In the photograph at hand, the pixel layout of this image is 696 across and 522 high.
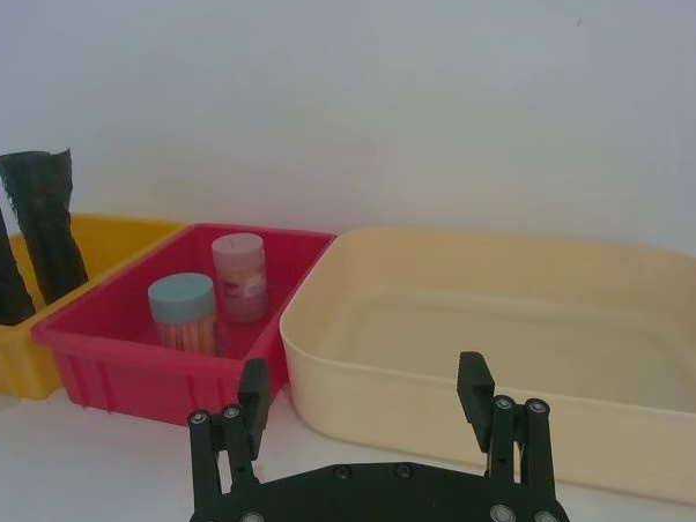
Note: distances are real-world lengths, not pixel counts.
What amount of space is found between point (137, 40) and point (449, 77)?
359mm

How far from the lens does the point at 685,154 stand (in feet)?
1.342

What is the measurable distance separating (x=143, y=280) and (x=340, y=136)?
0.824 ft

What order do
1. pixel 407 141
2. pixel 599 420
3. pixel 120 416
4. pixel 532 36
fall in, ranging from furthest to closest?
1. pixel 407 141
2. pixel 532 36
3. pixel 120 416
4. pixel 599 420

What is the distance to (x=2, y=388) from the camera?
0.362m

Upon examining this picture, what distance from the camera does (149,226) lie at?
1.718ft

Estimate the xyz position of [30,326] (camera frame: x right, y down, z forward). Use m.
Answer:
(-0.234, 0.048, 0.330)

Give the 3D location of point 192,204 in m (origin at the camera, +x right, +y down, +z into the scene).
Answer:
(-0.203, -0.073, 0.593)

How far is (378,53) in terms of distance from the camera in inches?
17.76

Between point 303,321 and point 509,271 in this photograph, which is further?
point 509,271

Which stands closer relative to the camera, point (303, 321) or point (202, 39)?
point (303, 321)

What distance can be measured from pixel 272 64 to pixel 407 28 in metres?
0.147

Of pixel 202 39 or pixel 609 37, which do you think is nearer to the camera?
pixel 609 37

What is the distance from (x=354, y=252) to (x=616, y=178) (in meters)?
0.264

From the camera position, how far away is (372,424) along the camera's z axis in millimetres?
299

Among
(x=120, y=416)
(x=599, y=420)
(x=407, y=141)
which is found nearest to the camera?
(x=599, y=420)

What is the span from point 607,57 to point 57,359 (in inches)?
20.28

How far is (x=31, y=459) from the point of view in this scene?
0.310 meters

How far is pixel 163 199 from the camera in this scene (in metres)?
0.600

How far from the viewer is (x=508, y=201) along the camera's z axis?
47.3 cm

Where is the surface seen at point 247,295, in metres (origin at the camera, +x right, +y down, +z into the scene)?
(-0.096, 0.033, 0.434)

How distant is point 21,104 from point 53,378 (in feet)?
1.364

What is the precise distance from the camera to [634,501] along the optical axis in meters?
0.273
